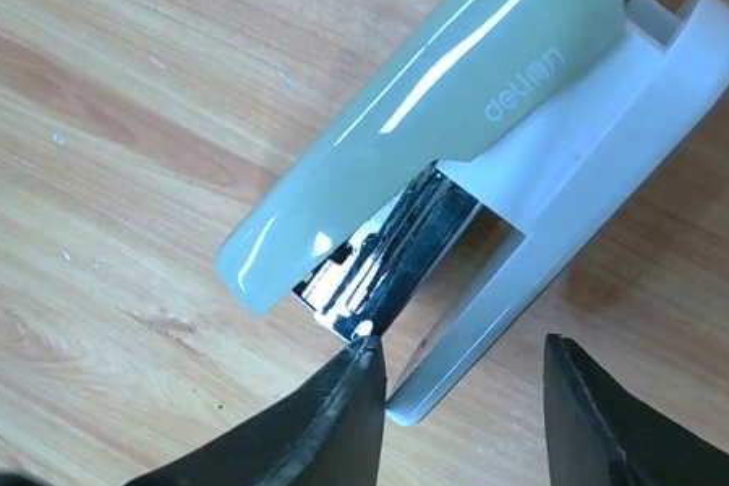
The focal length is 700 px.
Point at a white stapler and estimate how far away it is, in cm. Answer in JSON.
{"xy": [549, 85], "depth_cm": 9.8}
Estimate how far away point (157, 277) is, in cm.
19.4
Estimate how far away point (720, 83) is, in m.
0.094
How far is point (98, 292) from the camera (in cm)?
20.7
